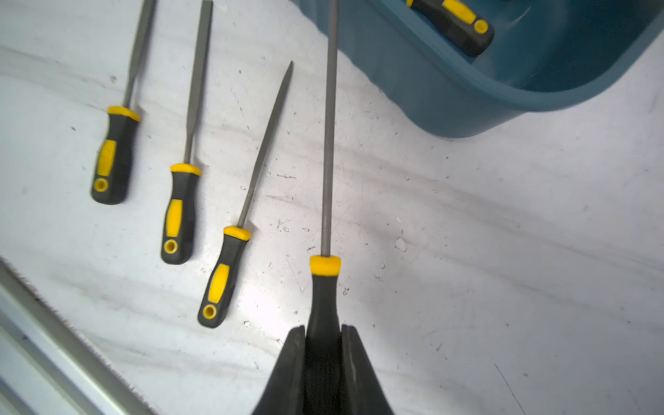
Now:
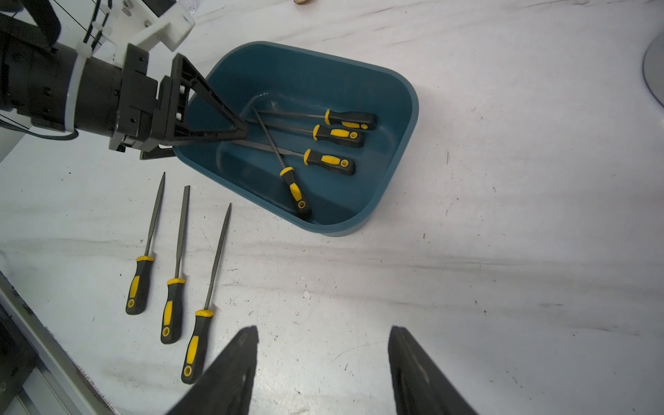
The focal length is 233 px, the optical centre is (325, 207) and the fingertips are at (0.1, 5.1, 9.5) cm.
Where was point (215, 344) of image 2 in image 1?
[249, 278]
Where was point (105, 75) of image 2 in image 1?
out of view
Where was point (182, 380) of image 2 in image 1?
[198, 320]
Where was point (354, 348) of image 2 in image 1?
[455, 327]
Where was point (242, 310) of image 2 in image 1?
[297, 241]
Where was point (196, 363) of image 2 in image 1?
[223, 303]
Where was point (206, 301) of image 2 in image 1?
[240, 215]
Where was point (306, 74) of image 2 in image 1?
out of view
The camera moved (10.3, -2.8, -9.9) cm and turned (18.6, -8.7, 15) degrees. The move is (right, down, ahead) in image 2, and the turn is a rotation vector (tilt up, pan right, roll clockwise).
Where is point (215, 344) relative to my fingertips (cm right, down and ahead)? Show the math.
Match in image 1: (249, 278)
Lens distortion: small
Corrected for the turn = (249, 278) rotated by (-18.6, 8.7, -15) degrees = (311, 385)
Shift in x = 311 − 215 = 96 px
Pixels from centre = 311 − 325 = -14 px
Depth = (focal length × move right − pixels from centre × move ahead) / shift = (233 × 10.3 − (-14) × (-9.9)) / 96 = (2399.9 − 138.6) / 96 = 2261.3 / 96 = 23.6 cm
Right of the camera ≈ -11.1 cm
Down from the camera ≈ 13.0 cm
Offset = (right, down, depth) − fingertips = (-11.1, 13.0, 23.6) − (0.1, 5.1, 9.5) = (-11.2, 7.9, 14.1) cm
Would closing now pinch that exact spot? no
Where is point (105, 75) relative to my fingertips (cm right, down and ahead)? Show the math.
Match in image 1: out of view, so can't triangulate
Depth ≈ 17.2 cm
Right of the camera ≈ -16.3 cm
Down from the camera ≈ -9.2 cm
Offset = (right, down, depth) − fingertips = (-16.3, -9.2, 17.2) − (0.1, 5.1, 9.5) = (-16.4, -14.3, 7.7) cm
Would closing now pinch that exact spot? no
